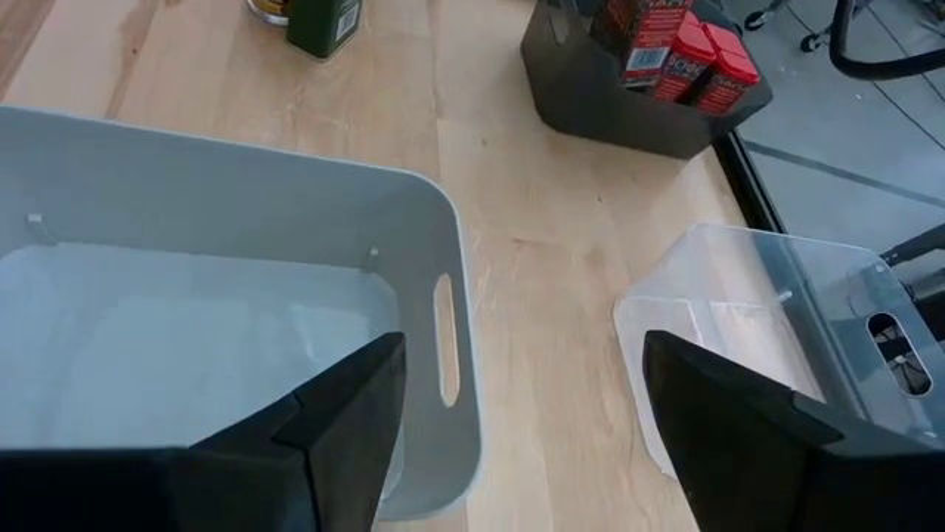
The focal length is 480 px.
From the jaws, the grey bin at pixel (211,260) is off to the left as seen in the photo.
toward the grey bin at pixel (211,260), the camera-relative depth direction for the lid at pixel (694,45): closer
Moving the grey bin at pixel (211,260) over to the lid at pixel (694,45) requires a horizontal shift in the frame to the right.
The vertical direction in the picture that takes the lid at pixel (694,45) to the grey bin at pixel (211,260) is down.
